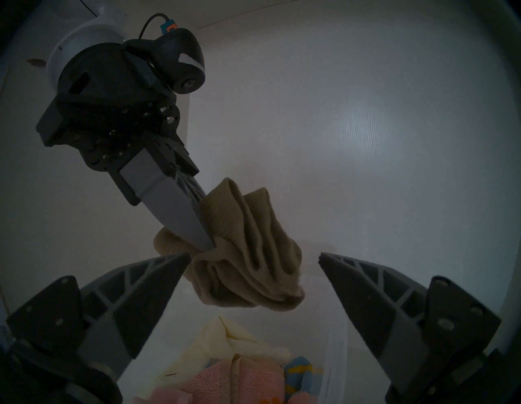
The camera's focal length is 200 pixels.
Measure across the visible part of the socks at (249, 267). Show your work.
Real size ≈ 8.2 cm
Edge pixels: (202, 208), (284, 311)
Size in pixels = √((284 − 202)² + (311 − 208)²) = 132 px
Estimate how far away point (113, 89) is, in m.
0.107
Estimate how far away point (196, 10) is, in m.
0.511
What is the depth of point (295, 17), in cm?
47.0
